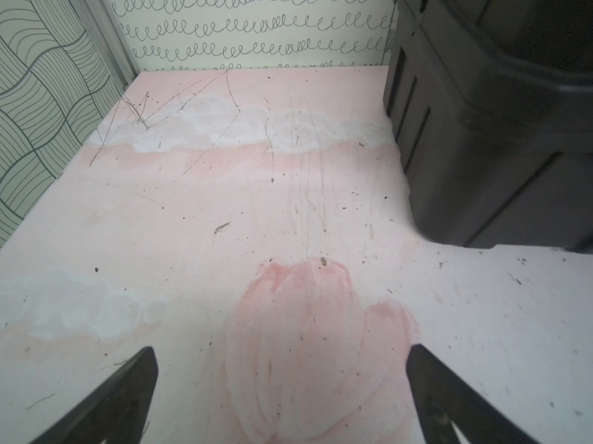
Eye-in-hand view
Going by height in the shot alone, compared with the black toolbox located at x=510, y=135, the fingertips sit lower.
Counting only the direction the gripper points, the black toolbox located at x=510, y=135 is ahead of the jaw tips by 5 cm.
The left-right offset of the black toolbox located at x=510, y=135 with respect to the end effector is 10 cm right.
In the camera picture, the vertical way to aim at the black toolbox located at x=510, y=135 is up.
